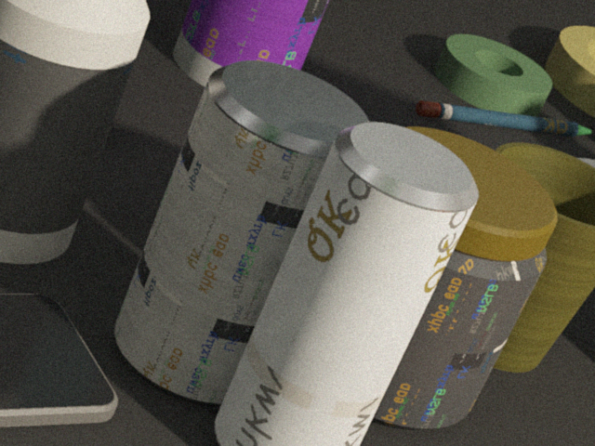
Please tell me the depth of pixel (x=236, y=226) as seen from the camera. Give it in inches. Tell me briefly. 24.2 inches or so.
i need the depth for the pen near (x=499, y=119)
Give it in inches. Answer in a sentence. The camera is 39.6 inches from the pen near (x=499, y=119).
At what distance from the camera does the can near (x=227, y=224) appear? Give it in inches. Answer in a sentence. Its depth is about 24.3 inches.
